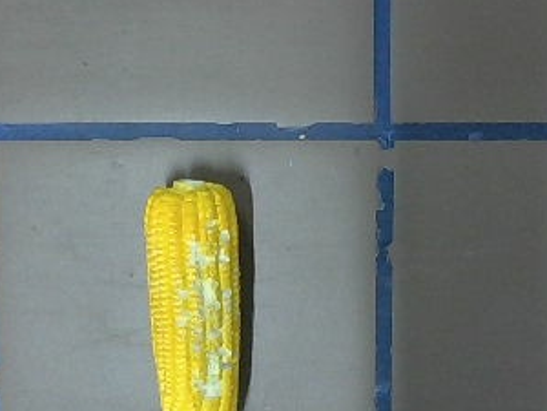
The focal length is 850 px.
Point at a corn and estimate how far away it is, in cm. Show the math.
Location: (192, 229)
Edge pixels: (152, 339), (238, 336)
Span in pixels = sqrt((238 - 152)**2 + (339 - 336)**2) = 86 px
Physical span ~ 4.7 cm
Distance from the camera = focal length * physical span / span in pixels = 850 * 4.7 / 86 = 46.5 cm
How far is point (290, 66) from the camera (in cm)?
48.9
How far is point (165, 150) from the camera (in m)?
0.50
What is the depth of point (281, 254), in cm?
50.3
